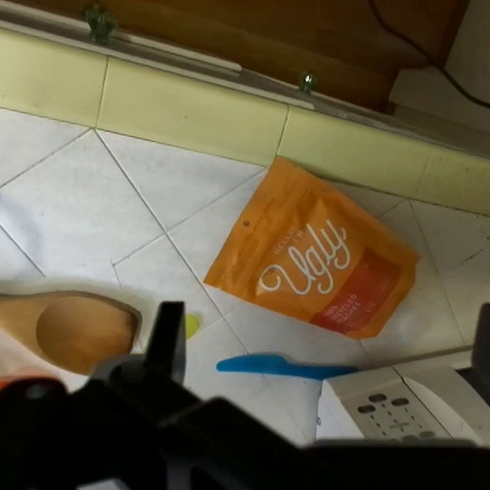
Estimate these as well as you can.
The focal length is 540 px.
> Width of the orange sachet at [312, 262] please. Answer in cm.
12.4cm
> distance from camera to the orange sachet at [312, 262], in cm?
50.6cm
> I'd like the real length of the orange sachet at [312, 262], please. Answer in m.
0.176m
